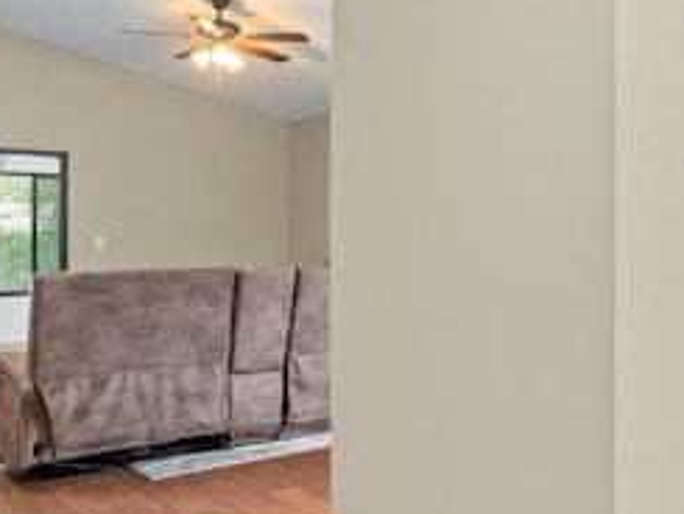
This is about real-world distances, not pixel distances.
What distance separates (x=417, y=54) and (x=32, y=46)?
7583mm

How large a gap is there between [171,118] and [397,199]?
310 inches

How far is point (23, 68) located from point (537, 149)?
25.8 feet

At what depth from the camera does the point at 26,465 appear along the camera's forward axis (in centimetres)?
439

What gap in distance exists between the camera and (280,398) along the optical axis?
500 cm

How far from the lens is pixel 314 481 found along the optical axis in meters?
4.15

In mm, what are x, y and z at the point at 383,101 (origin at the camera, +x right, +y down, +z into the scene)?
(83, -278, 1538)

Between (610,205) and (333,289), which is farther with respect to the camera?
(333,289)

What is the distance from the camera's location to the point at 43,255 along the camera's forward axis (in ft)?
27.9

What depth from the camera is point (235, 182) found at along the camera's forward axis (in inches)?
374

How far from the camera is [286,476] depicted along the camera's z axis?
4.29 m

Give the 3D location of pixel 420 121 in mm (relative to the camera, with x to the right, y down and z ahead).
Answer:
(139, -230, 1440)

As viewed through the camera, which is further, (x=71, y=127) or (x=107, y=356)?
(x=71, y=127)

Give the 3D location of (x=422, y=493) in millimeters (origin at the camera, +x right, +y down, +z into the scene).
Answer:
(144, 401, 1443)

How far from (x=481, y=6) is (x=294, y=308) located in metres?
3.79

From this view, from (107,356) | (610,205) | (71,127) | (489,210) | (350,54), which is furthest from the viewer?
(71,127)

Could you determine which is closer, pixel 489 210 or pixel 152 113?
pixel 489 210

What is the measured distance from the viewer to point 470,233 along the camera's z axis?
132 centimetres

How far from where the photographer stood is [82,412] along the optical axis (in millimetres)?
4449

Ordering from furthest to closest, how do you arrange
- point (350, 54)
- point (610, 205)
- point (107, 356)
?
1. point (107, 356)
2. point (350, 54)
3. point (610, 205)

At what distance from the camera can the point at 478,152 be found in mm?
1303

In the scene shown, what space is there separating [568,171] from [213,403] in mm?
3891

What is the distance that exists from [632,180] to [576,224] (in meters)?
0.10
